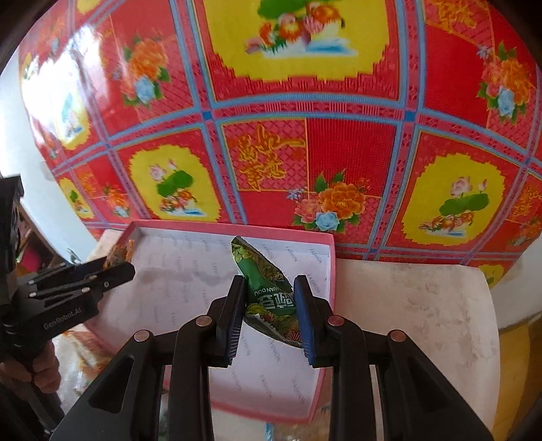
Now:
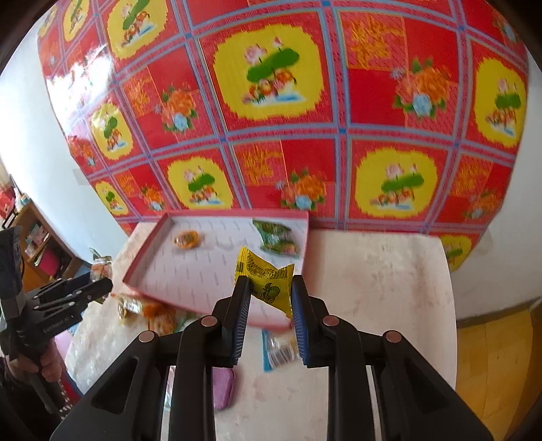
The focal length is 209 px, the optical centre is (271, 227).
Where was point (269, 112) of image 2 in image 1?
[291, 69]
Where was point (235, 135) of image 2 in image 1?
[227, 107]
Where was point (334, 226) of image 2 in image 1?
[362, 254]
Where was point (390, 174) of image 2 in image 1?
[455, 191]
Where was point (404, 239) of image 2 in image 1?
[445, 271]
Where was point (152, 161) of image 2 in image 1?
[111, 152]
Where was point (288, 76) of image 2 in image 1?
[330, 14]
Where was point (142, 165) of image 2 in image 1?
[100, 157]
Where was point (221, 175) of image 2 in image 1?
[202, 173]
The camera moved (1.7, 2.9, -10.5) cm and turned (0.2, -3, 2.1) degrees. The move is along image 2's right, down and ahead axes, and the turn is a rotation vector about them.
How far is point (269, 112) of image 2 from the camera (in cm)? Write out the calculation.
In image 1: (291, 69)
Lens distortion: too large to triangulate
Estimated depth ≈ 20.9 cm
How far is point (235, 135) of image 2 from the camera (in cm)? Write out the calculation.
In image 1: (227, 107)
Lens distortion: too large to triangulate
Estimated depth ≈ 24.0 cm
